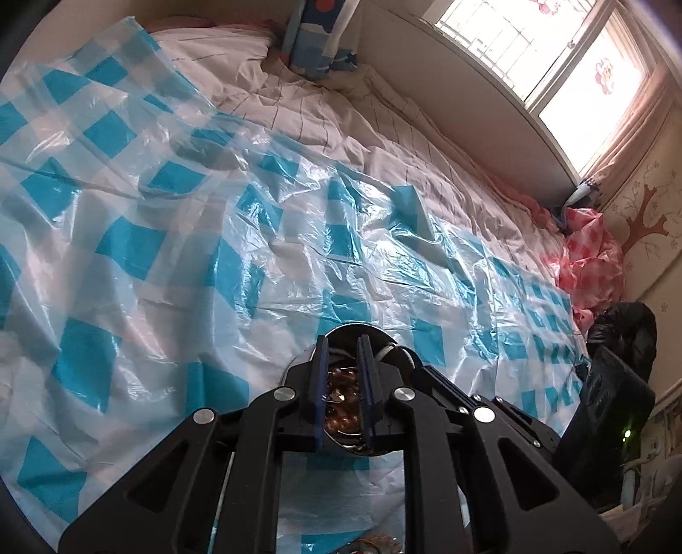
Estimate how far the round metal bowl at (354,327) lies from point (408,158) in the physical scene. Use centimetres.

~56.2 centimetres

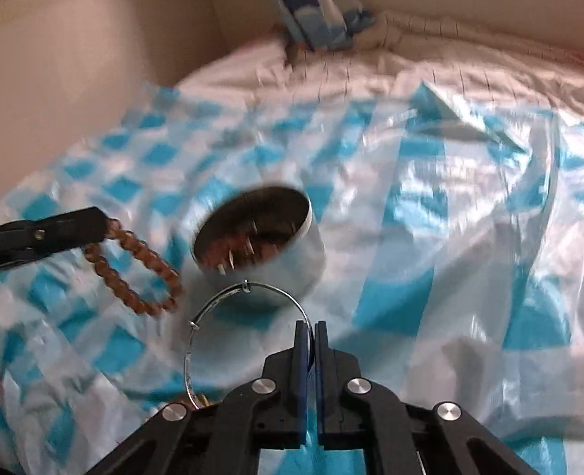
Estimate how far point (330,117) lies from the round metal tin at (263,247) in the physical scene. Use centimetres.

~32.5 centimetres

